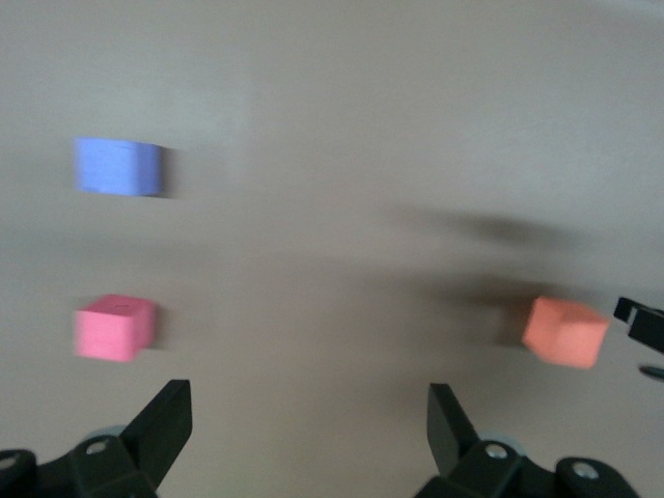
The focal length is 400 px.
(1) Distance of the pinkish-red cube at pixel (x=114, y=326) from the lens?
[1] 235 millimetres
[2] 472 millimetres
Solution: 2
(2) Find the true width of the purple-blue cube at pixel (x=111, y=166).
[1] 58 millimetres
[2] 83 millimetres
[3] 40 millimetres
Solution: 1
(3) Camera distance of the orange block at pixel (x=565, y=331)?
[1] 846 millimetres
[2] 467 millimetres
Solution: 2
